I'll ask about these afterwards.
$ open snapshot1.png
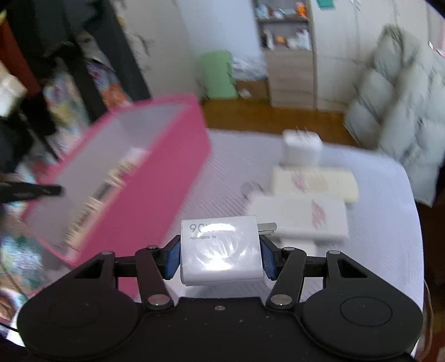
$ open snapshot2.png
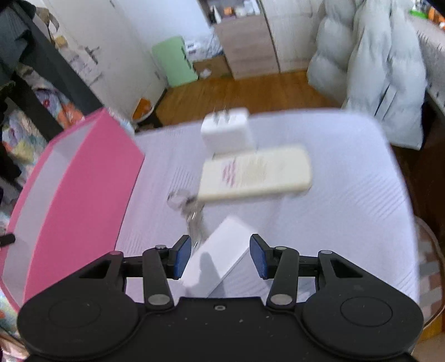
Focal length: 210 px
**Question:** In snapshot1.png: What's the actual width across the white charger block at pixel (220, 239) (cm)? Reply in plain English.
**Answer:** Around 4.9cm, I'd say.

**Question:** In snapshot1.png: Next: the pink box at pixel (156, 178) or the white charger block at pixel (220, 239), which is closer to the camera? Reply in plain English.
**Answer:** Should be the white charger block.

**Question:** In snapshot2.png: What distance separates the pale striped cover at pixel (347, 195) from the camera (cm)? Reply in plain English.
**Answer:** The depth is 18.1cm.

